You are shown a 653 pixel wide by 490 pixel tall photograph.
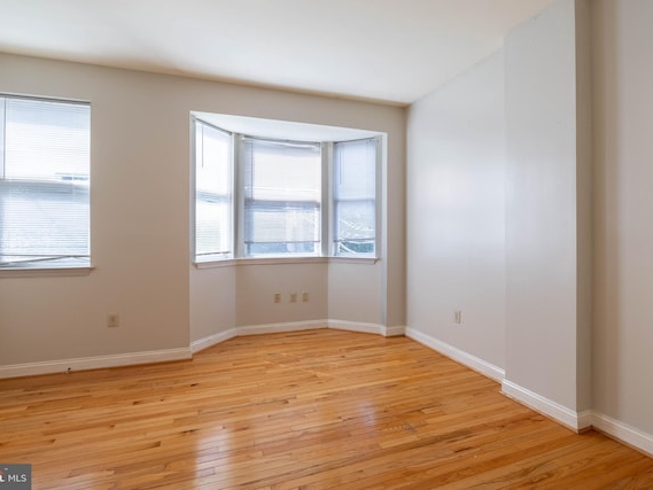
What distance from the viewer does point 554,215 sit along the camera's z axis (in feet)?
7.23

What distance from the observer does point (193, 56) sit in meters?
2.84

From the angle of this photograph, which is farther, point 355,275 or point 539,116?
point 355,275

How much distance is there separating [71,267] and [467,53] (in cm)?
380

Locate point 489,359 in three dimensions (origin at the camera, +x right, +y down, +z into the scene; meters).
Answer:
(1.37, 0.97, 2.92)

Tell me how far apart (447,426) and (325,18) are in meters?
2.79

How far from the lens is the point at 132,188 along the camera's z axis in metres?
3.06

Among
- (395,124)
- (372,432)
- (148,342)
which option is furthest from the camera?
(395,124)

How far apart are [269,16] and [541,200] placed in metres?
2.20

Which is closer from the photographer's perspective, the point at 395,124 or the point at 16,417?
the point at 16,417

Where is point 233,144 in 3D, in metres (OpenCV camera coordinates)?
(-1.10, -1.20, 4.04)

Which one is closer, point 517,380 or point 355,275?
point 517,380

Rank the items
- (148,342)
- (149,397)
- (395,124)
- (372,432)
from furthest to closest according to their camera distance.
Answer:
(395,124) → (148,342) → (149,397) → (372,432)

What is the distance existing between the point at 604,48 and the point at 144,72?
348 cm

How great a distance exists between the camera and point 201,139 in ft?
11.8

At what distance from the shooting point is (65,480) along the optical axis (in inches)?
63.0

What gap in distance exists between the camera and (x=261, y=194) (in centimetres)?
418

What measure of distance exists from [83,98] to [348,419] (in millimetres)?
3354

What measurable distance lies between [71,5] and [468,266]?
11.7 ft

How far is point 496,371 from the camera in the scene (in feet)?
9.30

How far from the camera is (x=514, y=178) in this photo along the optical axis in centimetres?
249

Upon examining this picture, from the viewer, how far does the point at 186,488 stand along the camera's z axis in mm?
1568

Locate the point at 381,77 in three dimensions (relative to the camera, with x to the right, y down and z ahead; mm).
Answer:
(522, -1595, 3278)
